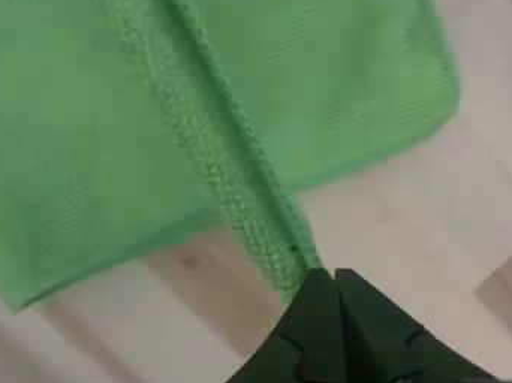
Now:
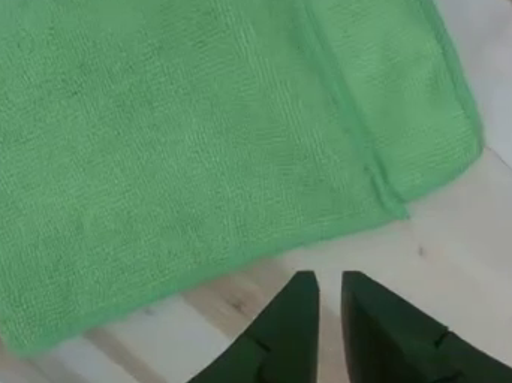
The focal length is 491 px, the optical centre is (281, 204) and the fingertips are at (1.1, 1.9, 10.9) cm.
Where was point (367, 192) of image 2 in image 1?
[335, 145]
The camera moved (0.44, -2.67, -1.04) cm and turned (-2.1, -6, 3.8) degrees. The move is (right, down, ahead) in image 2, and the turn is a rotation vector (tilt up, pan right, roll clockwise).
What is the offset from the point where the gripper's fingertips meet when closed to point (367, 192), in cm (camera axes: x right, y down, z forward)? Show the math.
Match in image 1: (335, 145)
Lens distortion: small
With the camera's turn undone = (335, 145) rotated by (2.1, 6, -3.8) degrees = (383, 120)
Disparity in y = 120 - 192 = -72 px
Pixels from centre = 120 - 204 = -84 px
Depth = (focal length * move down - pixels from centre * move ahead) / disparity = (491 * (-2.67) - (-84) * (-1.04)) / (-72) = (-1310.97 - 87.36) / (-72) = -1398.33 / (-72) = 19.4 cm
Right of the camera = (x - centre x) * depth / focal length = (367 - 281) * 19.4 / 491 = 3.4 cm
Down from the camera = (y - centre y) * depth / focal length = (192 - 204) * 19.4 / 491 = -0.5 cm
Offset = (right, down, depth) - fingertips = (3.4, -0.5, 19.4) - (1.1, 1.9, 10.9) = (2.3, -2.4, 8.5) cm
Between the fingers? no
